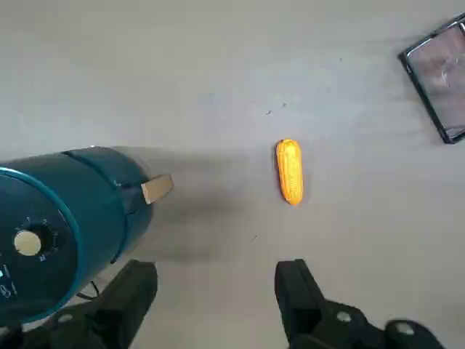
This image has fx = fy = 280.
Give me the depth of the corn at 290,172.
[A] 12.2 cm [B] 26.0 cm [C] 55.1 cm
C
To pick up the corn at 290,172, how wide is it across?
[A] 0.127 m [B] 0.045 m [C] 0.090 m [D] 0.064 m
B
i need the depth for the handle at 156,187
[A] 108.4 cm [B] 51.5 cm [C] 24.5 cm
B
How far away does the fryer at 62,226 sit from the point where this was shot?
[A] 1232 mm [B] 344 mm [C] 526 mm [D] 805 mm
B
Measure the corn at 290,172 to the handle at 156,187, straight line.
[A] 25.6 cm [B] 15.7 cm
A
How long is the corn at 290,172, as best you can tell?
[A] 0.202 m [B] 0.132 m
B
